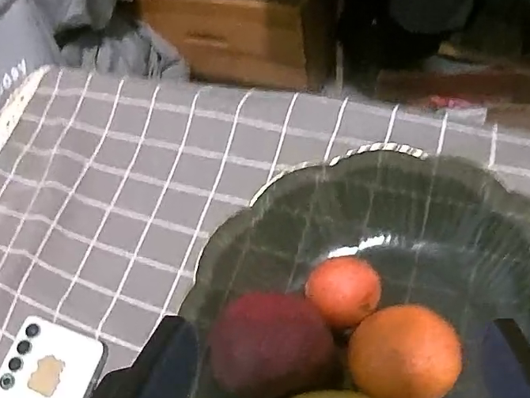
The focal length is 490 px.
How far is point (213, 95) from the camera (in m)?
0.392
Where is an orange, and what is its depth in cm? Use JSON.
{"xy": [403, 353], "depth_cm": 24.1}
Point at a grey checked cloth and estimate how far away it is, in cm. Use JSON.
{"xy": [82, 210], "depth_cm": 35.6}
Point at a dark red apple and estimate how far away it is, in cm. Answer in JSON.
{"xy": [270, 346], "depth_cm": 23.5}
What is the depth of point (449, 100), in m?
0.726
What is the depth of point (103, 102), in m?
0.400
